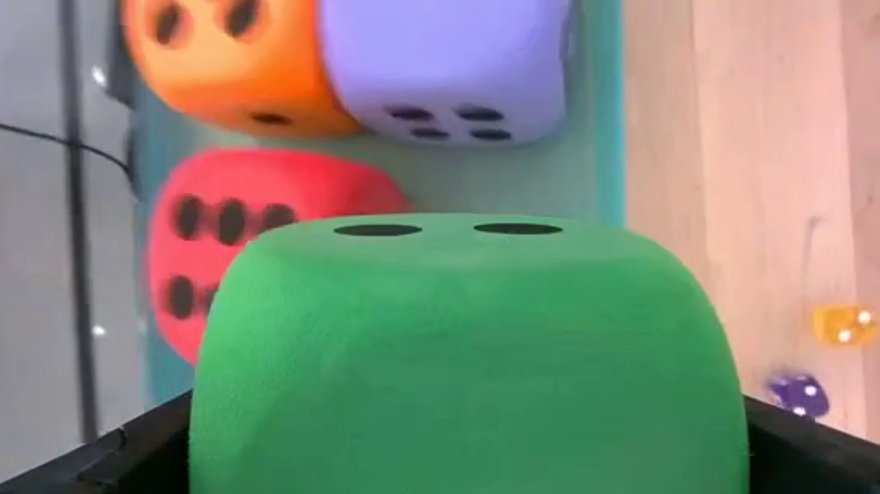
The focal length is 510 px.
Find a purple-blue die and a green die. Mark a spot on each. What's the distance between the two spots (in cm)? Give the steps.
Purple-blue die: pixel (796, 390), depth ~ 17.6 cm
Green die: pixel (469, 401), depth ~ 6.1 cm
Offset across the image ~ 13.1 cm
Depth offset = 17.6 - 6.1 = 11.5 cm
Total distance = sqrt(offset across the image**2 + depth offset**2) = sqrt(13.1**2 + 11.5**2) = 17.4 cm
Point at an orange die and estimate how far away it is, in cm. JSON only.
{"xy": [845, 325], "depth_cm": 17.4}
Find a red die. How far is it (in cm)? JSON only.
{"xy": [236, 192], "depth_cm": 17.2}
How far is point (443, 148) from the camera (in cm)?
22.0
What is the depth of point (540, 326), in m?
0.061
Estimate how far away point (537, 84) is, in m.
0.142
